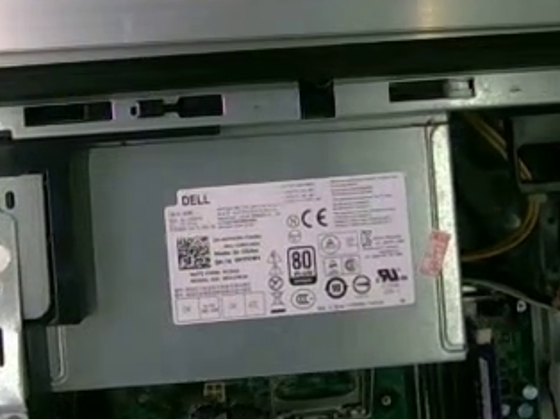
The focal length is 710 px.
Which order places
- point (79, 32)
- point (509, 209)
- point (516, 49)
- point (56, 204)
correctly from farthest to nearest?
1. point (509, 209)
2. point (79, 32)
3. point (516, 49)
4. point (56, 204)

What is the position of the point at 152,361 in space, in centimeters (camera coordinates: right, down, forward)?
(-4.1, 4.8, 22.3)

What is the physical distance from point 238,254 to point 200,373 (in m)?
0.04

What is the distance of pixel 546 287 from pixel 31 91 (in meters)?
0.29

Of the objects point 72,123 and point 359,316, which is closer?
point 72,123

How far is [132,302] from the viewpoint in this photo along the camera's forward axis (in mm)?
221

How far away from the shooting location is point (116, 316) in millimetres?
220

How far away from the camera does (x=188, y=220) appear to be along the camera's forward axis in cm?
22.3

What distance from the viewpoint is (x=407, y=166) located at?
0.762ft

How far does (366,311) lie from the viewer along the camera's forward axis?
23.3cm

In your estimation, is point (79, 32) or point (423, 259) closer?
point (423, 259)

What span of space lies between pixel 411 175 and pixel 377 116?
0.02 metres

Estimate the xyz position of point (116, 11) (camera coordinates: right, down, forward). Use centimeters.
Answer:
(-8.9, -10.8, 37.0)

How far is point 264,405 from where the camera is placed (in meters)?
0.37

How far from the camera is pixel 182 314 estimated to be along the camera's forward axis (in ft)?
0.73

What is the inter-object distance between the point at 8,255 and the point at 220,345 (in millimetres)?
72

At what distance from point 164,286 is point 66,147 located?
0.175 feet

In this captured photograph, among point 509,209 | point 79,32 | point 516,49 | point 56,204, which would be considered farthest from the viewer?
point 509,209

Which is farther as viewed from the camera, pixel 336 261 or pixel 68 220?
pixel 336 261

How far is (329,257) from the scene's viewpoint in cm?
23.0

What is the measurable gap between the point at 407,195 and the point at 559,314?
0.20 meters

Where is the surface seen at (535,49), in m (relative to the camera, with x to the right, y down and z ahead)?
(0.079, -0.050, 0.227)

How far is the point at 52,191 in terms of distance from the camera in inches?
8.07
